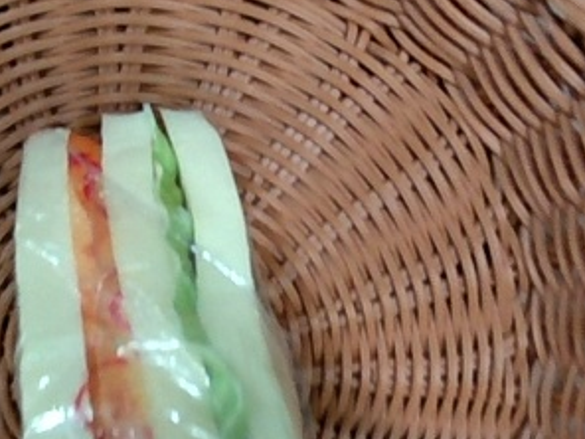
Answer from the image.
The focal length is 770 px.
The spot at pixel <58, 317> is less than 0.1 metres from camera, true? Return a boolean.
false
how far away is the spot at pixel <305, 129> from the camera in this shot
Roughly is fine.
21 centimetres
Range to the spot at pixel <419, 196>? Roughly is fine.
21 centimetres
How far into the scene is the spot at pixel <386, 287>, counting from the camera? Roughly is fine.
21 centimetres
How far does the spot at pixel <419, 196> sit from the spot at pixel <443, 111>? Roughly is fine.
2 centimetres
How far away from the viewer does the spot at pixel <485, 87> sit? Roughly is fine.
19 centimetres
